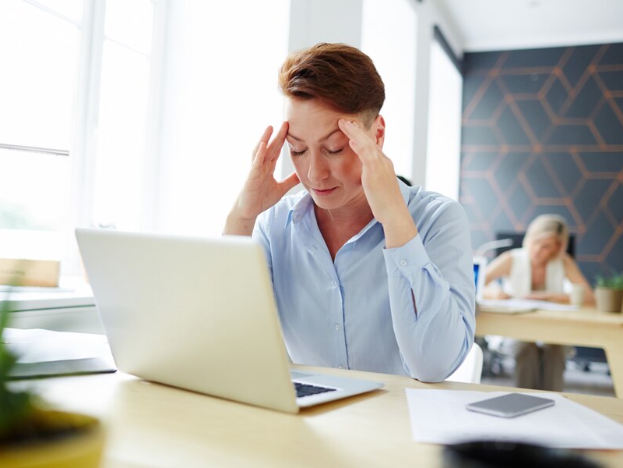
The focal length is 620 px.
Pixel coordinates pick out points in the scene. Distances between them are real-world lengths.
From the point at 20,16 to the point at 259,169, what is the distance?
1.53 meters

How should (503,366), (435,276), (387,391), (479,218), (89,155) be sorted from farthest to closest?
1. (479,218)
2. (503,366)
3. (89,155)
4. (435,276)
5. (387,391)

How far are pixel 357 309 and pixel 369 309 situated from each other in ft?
0.09

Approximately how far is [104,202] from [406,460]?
8.31ft

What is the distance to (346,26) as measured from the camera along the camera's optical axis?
309cm

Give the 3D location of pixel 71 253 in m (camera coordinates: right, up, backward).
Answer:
(-1.05, -0.09, -2.71)

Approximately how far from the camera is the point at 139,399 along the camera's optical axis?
84 cm

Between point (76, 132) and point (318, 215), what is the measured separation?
158 centimetres

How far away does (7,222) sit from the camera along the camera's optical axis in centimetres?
245

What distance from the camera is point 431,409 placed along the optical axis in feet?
2.67

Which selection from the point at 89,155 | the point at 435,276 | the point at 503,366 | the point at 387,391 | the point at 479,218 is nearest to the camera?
the point at 387,391

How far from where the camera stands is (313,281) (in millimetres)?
1433

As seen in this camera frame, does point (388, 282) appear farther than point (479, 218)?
No

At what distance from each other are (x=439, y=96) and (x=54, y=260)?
5178 mm

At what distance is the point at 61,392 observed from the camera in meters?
0.85

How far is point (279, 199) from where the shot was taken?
5.16 feet

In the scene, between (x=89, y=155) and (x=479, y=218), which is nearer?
(x=89, y=155)

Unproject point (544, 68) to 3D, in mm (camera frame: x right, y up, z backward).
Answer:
(2453, 1740, -6508)

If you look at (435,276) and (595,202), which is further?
(595,202)

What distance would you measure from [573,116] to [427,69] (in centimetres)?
206

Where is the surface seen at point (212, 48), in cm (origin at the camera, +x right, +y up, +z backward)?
(-49, 92, -309)

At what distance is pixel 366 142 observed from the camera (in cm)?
127

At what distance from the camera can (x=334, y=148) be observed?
4.39 ft
